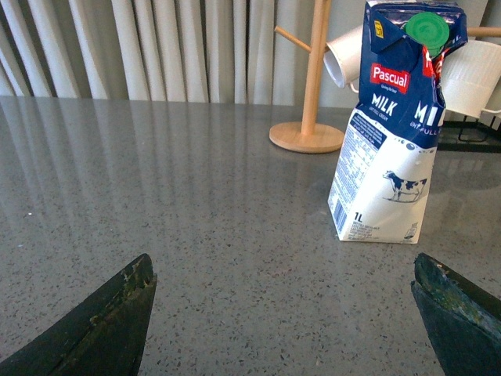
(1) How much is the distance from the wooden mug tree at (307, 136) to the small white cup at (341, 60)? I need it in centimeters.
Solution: Looks like 12.5 cm.
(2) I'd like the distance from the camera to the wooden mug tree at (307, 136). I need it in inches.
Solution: Somewhere near 20.1 in.
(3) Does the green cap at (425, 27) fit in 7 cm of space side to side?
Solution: Yes.
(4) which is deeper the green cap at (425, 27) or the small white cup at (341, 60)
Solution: That would be the small white cup.
